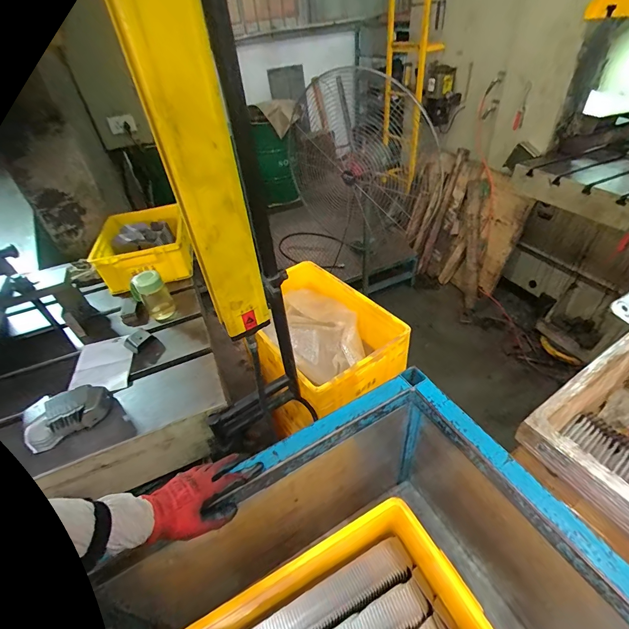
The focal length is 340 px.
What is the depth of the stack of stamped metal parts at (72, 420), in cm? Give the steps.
Edge pixels: (23, 441), (111, 393)
True span ≈ 19.6 cm
Span in pixels = √((111 − 23)² + (441 − 393)²) = 100 px
Distance from the camera = focal length × true span / span in pixels = 340 × 19.6 / 100 = 66.6 cm
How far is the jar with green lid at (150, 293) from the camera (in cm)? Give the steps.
Edge pixels: (139, 273), (165, 320)
True span ≈ 14.4 cm
Span in pixels = √((165 − 139)² + (320 − 273)²) = 54 px
Distance from the camera = focal length × true span / span in pixels = 340 × 14.4 / 54 = 90.7 cm
